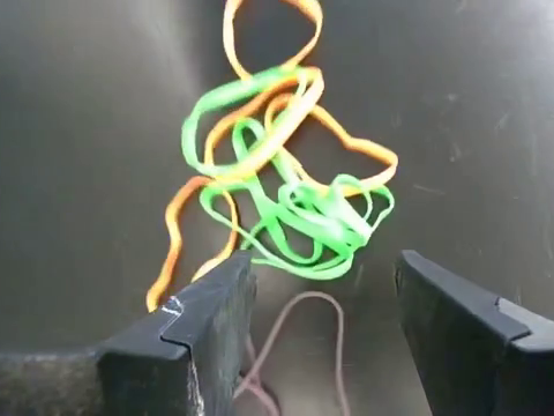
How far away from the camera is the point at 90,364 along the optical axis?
3.4 cm

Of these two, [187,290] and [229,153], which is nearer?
[187,290]

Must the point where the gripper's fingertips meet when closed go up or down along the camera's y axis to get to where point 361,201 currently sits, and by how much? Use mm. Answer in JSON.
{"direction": "up", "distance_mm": 22}

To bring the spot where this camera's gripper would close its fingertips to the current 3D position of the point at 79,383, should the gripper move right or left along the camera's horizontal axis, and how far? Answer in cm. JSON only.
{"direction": "left", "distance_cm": 3.4}

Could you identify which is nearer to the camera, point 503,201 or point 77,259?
point 503,201

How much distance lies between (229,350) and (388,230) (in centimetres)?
12.3

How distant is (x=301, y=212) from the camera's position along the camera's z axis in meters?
0.181

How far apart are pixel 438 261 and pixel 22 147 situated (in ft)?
0.776

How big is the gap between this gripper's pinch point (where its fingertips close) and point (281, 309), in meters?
0.080

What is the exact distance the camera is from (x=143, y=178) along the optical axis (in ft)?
0.676

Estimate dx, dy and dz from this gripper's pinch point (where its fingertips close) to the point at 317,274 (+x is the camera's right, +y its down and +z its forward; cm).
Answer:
(0.4, 1.3, 7.1)

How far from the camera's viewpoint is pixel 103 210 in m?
0.206

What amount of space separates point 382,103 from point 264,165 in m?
0.071

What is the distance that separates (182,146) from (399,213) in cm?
12.0

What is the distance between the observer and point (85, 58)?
0.228 metres

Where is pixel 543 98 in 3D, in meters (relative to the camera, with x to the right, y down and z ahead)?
(0.137, -0.056, 0.184)

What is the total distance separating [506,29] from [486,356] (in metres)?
0.199

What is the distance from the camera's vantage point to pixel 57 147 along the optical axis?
218 mm

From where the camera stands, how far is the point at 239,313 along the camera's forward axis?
87 mm

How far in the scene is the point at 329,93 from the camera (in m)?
0.201

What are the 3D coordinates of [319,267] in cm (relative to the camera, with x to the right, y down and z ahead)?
(2.1, 2.9, 18.0)

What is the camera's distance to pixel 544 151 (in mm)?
178

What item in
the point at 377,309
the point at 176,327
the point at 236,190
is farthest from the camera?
the point at 236,190

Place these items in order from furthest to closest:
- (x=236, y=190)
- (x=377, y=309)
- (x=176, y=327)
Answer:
(x=236, y=190) > (x=377, y=309) > (x=176, y=327)

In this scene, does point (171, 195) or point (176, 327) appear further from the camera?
point (171, 195)

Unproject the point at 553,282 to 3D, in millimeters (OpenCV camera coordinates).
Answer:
(128, 35, 166)

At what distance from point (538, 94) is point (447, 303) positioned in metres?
0.168
